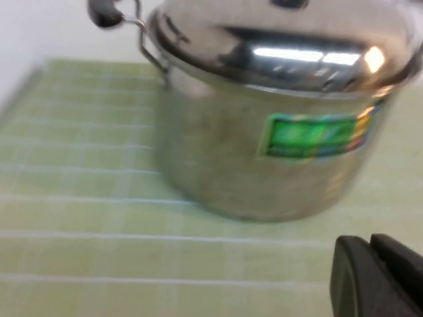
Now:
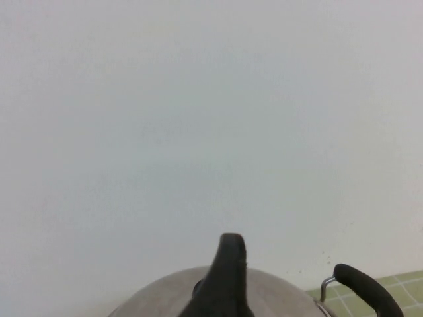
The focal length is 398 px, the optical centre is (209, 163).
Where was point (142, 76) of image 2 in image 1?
out of view
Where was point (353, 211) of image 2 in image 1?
out of view
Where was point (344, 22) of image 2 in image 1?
out of view
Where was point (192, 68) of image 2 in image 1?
out of view
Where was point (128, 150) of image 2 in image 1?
out of view
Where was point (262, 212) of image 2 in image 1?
out of view
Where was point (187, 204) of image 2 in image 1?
out of view
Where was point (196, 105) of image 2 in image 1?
out of view
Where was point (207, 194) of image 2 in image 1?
out of view
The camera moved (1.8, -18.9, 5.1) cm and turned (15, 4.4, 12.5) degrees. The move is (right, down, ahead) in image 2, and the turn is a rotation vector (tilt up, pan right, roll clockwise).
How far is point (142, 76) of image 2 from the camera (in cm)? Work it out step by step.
Match in image 1: out of view, so can't triangulate
Estimated depth: about 37.0 cm
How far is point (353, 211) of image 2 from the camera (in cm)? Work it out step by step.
Match in image 1: out of view, so can't triangulate
Estimated depth: about 50.3 cm
